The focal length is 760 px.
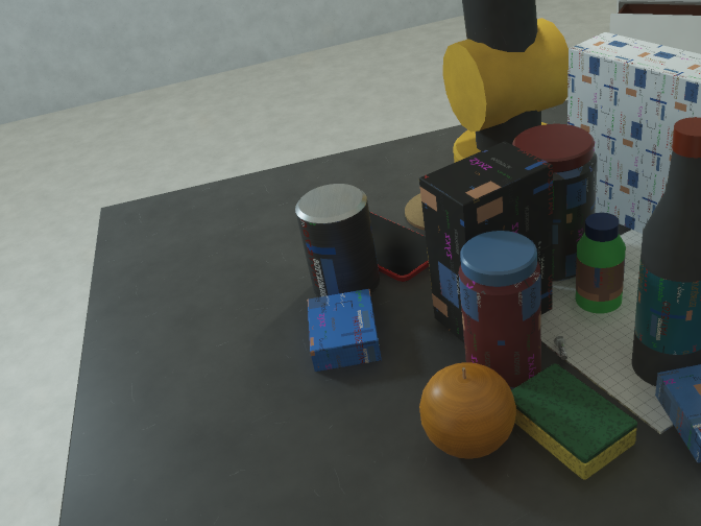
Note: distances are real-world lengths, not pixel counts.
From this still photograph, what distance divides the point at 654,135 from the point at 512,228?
20.8cm

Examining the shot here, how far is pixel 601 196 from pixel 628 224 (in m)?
0.044

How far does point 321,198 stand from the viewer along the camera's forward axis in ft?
2.539

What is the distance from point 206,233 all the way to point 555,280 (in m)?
0.444

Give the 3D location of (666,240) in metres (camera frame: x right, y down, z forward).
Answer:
(0.238, -0.017, 0.564)

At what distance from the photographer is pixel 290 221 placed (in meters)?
0.960

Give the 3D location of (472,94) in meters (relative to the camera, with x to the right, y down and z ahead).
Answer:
(0.144, -0.200, 0.894)

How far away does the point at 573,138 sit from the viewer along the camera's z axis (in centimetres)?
72.4

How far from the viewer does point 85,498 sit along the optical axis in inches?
25.35

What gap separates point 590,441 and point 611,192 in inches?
13.81

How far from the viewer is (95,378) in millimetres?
769

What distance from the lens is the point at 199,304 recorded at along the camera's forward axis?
845 millimetres

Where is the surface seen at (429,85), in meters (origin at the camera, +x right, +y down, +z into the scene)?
(0.293, -0.661, 2.802)

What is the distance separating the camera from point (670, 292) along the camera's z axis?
58.2 cm

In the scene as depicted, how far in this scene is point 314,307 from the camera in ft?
2.512

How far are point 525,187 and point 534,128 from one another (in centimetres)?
13.1

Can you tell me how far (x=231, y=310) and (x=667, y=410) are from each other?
450 mm

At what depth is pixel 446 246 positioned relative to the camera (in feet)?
2.209
